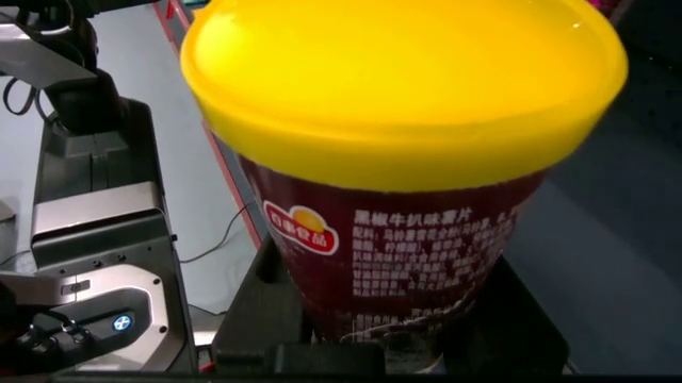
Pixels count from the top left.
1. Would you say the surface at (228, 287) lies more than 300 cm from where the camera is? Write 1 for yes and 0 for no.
0
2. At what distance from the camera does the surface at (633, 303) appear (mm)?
229 mm.
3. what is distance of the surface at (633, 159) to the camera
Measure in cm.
31.7 cm.
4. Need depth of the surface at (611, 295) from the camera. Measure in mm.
231 mm.
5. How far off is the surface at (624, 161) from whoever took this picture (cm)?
32.1 cm.
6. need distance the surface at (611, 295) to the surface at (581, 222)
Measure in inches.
2.3 in.
